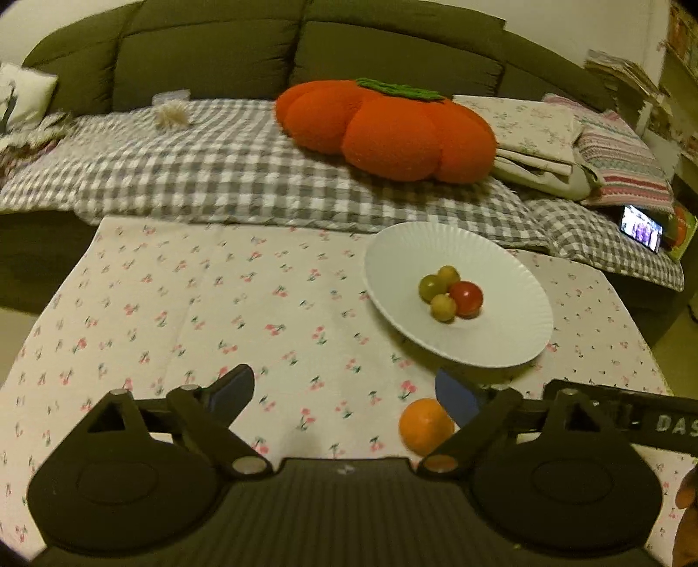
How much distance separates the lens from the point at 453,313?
306mm

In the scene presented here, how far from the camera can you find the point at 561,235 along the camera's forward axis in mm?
476

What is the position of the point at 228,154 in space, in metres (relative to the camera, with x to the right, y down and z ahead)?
(-0.161, -0.193, 0.404)

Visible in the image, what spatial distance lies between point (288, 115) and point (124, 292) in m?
0.31

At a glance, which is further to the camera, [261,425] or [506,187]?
[506,187]

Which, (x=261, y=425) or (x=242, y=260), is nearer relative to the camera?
(x=261, y=425)

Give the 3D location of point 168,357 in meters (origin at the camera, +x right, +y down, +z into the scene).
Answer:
(-0.151, 0.056, 0.247)

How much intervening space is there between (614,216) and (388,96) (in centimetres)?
57.5

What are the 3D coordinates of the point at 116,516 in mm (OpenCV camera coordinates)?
(-41, 40, 36)

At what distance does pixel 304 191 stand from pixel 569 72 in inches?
41.39

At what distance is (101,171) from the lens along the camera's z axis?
361mm

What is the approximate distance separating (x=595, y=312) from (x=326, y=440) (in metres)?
0.41

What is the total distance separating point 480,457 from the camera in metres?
0.06

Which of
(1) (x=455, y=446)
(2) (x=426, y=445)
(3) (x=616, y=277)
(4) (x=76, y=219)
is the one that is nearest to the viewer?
(1) (x=455, y=446)

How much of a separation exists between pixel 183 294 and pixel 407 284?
0.756 ft

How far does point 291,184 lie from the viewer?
397 millimetres

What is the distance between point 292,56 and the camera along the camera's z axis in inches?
28.40

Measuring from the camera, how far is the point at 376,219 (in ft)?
1.33

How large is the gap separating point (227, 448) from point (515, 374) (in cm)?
29.4

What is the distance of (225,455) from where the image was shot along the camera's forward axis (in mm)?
63

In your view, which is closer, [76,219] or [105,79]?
[76,219]

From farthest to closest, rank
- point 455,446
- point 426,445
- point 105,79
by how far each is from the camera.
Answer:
point 105,79
point 426,445
point 455,446

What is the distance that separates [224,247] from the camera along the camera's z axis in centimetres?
36.2
